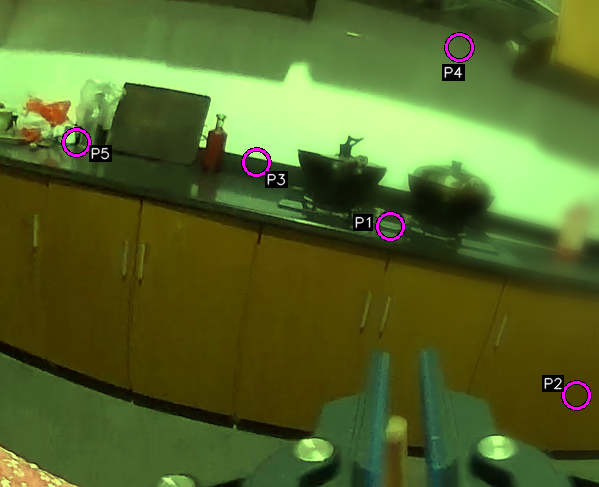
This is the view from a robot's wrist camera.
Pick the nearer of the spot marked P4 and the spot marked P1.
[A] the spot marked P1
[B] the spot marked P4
[A] the spot marked P1

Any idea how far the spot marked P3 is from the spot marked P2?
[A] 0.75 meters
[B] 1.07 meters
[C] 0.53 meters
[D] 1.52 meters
[D] 1.52 meters

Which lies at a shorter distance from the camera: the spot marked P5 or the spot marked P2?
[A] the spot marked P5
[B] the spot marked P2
[B] the spot marked P2

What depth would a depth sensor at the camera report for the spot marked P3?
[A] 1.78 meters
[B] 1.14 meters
[A] 1.78 meters

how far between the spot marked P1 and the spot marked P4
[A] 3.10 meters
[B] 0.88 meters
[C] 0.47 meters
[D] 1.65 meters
[B] 0.88 meters

